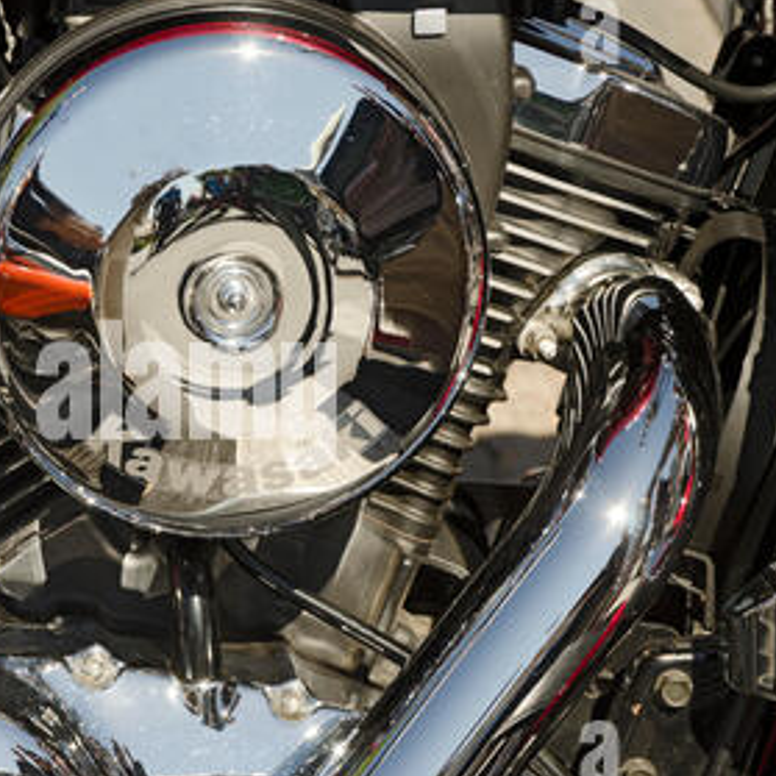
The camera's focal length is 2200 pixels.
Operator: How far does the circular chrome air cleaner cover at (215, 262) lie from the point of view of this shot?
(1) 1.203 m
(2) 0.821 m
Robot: 2
